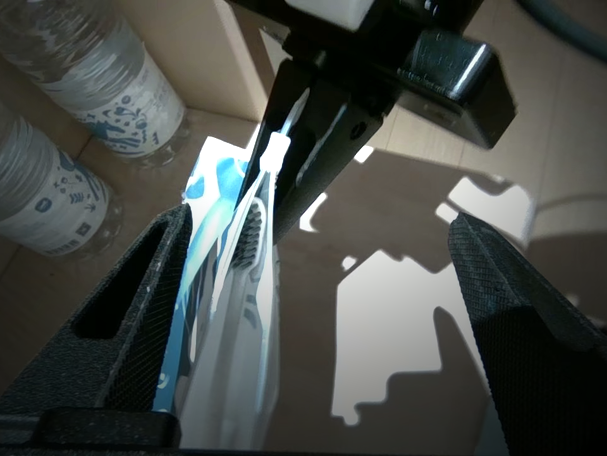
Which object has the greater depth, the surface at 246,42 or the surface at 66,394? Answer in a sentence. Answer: It's the surface at 246,42.
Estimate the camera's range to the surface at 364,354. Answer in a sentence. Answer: It's 24.6 cm away.
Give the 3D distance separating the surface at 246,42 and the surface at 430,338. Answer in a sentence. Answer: That's roughly 21.1 cm.
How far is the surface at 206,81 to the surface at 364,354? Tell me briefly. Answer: Just about 22.3 cm.
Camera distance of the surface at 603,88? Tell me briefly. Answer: About 97.3 cm from the camera.
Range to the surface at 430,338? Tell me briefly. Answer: 24.4 cm.
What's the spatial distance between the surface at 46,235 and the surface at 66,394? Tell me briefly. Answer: 23.8 cm or so.
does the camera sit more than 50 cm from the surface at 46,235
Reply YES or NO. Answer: NO
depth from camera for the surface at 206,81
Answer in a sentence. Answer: It's about 30.6 cm away.
